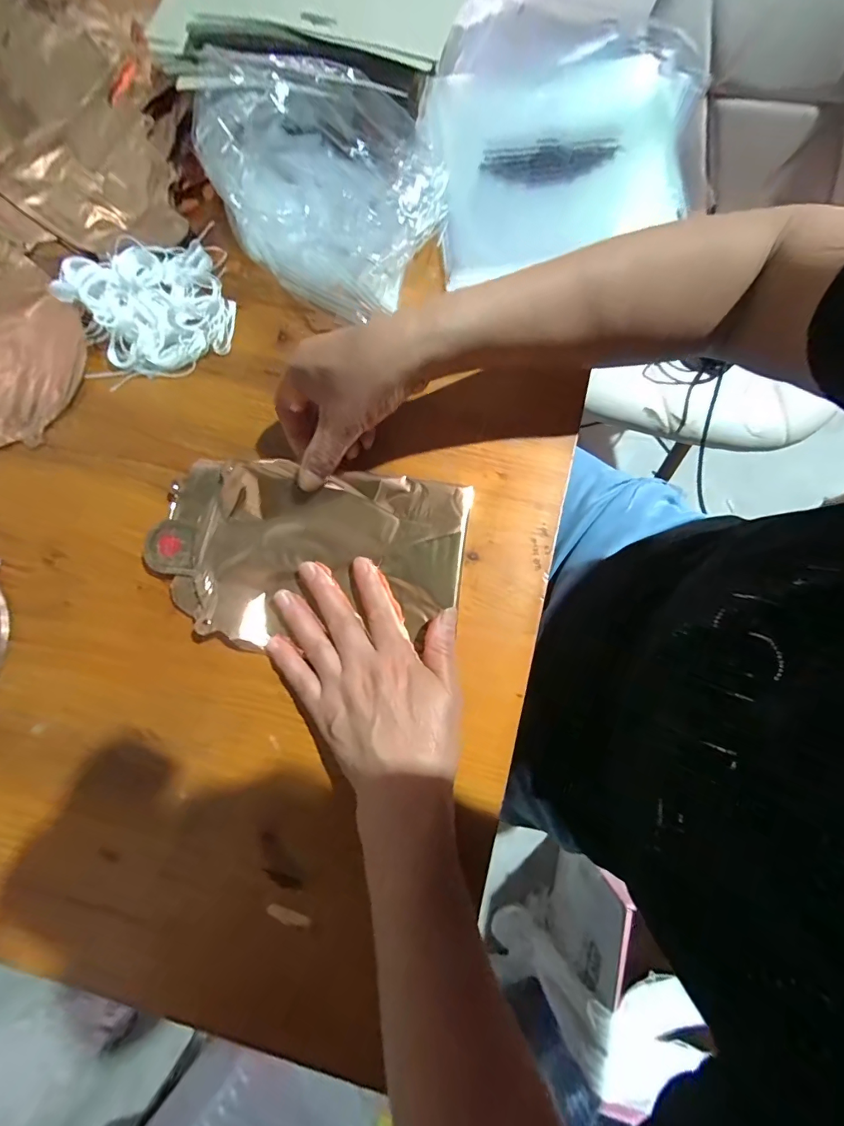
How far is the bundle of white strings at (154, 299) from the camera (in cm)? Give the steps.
Endpoints: (60, 301), (234, 301)
True size ≈ 14.3 cm
Size in pixels = 234 − 60 = 174 px
Focal length ≈ 430 px
Distance from the camera = focal length × true size ÷ size in pixels = 430 × 14.3 ÷ 174 = 35.3 cm
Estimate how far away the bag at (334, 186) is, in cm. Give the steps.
Endpoints: (318, 61), (319, 309)
True size ≈ 19.7 cm
Size in pixels = √((319 − 318)² + (309 − 61)²) = 248 px
Distance from the camera = focal length × true size ÷ size in pixels = 430 × 19.7 ÷ 248 = 34.2 cm
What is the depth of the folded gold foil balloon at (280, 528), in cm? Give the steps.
Endpoints: (146, 538), (460, 581)
True size ≈ 22.9 cm
Size in pixels = √((460 − 146)² + (581 − 538)²) = 317 px
Distance from the camera = focal length × true size ÷ size in pixels = 430 × 22.9 ÷ 317 = 31.1 cm
